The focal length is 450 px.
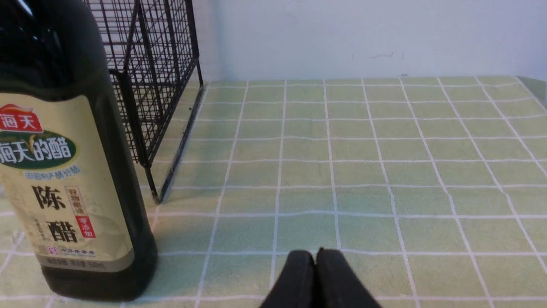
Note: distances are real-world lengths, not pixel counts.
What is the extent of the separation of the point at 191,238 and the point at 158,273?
0.04 metres

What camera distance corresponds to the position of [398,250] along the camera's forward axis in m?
0.34

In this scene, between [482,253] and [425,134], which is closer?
[482,253]

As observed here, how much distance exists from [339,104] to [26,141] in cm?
38.2

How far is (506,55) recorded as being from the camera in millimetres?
586

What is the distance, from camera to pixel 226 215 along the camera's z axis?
383 mm

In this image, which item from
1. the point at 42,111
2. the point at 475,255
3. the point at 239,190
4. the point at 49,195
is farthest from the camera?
the point at 239,190

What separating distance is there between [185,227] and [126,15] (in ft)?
0.99

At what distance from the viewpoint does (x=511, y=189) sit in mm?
397

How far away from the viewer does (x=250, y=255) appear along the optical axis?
343 millimetres

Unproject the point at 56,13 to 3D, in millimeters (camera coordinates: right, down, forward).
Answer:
(-94, -61, 205)

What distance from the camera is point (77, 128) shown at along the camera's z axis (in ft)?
0.76

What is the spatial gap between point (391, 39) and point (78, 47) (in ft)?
1.47

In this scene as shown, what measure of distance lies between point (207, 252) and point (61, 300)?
102mm

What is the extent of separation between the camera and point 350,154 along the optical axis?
456 millimetres

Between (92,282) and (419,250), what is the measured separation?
232 millimetres

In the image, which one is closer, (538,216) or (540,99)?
(538,216)

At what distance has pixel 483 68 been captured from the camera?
1.957ft

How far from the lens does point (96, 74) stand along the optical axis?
23.0 cm

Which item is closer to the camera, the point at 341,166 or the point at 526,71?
the point at 341,166

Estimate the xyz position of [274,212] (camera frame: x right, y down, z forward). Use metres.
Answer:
(0.001, 0.050, 0.385)

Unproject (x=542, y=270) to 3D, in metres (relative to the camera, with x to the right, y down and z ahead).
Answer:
(0.196, 0.085, 0.317)

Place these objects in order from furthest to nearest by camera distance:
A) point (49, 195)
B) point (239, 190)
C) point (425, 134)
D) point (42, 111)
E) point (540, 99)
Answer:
point (540, 99)
point (425, 134)
point (239, 190)
point (49, 195)
point (42, 111)
